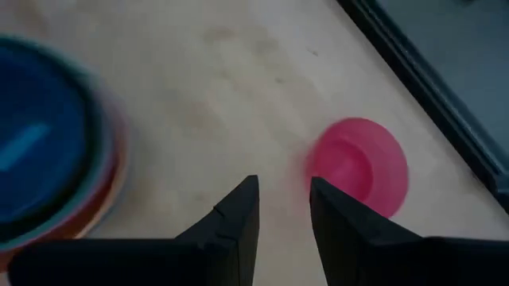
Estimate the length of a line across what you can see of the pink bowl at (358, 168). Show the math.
Actual span: about 11.6 cm
Opposite edges: (313, 145), (408, 179)
Span in the image = sqrt((408 - 313)^2 + (179 - 145)^2) = 101 px
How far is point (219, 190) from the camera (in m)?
0.293
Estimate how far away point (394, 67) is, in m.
0.389
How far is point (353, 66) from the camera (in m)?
0.376
